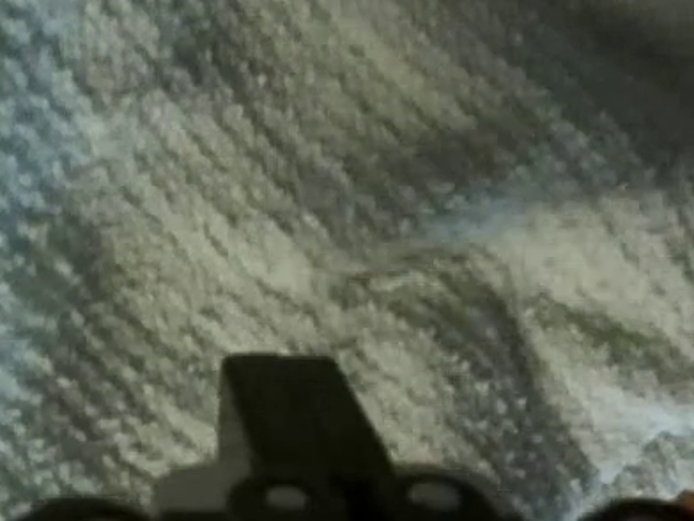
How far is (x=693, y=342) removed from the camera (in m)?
0.217

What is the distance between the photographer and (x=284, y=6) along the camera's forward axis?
0.677 feet

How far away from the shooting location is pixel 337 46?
0.682 ft

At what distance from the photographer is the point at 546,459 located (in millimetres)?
214

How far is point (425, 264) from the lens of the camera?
0.210 m

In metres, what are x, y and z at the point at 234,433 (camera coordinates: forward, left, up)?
(0.150, 0.013, -0.020)

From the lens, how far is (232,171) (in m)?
0.202

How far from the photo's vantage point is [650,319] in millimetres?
216

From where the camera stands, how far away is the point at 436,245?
210 mm

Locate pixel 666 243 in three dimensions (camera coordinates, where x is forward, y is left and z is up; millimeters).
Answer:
(214, -47, 3)

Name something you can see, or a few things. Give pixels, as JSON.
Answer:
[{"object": "cloth", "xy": [255, 61]}]
